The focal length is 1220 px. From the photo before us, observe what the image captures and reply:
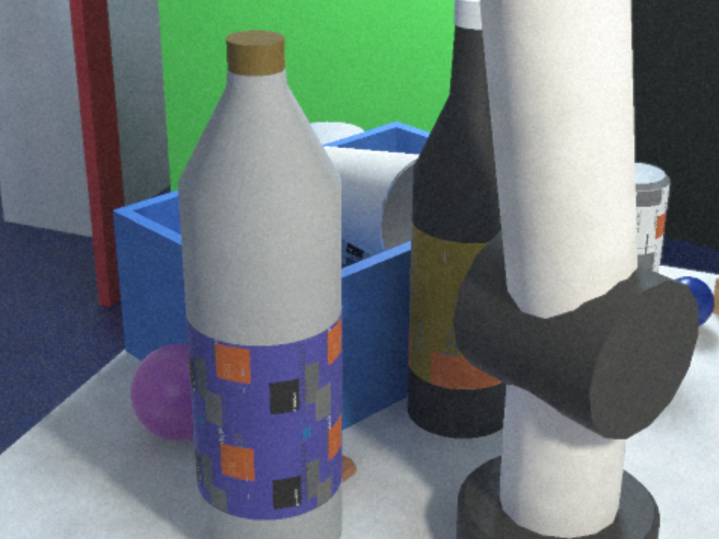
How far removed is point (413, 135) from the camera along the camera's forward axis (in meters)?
1.071

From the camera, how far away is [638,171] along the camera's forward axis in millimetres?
949

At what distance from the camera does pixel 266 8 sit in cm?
221.6

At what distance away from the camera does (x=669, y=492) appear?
0.795 metres

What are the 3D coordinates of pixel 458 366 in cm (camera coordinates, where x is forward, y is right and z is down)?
(82.7, 6.7, 6.6)

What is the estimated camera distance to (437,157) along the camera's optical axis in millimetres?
780

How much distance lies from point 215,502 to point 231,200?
19.4 centimetres

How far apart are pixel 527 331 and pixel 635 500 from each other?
0.156 m

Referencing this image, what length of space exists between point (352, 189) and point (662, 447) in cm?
29.8

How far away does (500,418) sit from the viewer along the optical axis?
2.813 ft

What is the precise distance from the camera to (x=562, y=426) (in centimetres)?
66.7

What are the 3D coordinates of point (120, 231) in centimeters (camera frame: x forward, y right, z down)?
(91.1, -17.8, -2.8)

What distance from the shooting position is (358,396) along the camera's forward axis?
0.861 m

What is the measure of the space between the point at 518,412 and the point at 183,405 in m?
0.243

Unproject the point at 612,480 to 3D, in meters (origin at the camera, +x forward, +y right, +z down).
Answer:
(0.694, 0.144, 0.120)

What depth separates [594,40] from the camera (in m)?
0.551
